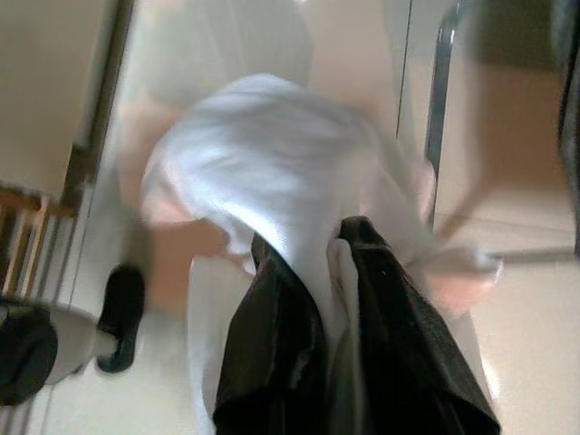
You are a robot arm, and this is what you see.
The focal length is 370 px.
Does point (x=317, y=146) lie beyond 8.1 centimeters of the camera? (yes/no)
yes

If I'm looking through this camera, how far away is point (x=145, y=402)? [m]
0.626

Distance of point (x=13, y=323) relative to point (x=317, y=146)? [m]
0.390

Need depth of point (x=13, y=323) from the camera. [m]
0.352

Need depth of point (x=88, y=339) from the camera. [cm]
47.6

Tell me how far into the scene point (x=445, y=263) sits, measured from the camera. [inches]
4.6

